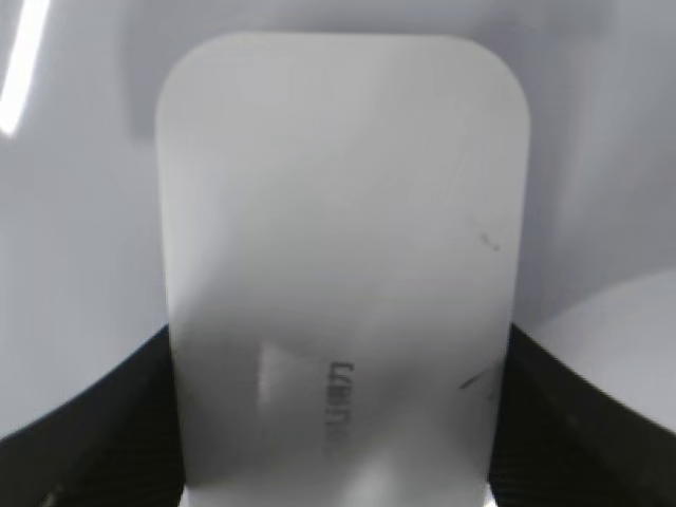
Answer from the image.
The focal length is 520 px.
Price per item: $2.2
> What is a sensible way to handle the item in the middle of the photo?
Grip both sides gently and evenly
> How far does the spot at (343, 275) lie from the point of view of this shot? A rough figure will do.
roughly 3 in
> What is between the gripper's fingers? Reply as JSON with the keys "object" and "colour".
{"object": "block-like item with rounded corners", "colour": "white or light grey"}
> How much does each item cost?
Each item costs $2.2.
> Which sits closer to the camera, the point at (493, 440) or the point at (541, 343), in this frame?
the point at (493, 440)
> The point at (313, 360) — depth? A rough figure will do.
roughly 4 in
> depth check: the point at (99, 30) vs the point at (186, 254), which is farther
the point at (99, 30)
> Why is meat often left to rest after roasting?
Resting helps the meat keep its juices when it is cut.
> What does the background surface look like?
Smooth, shiny and pale grey
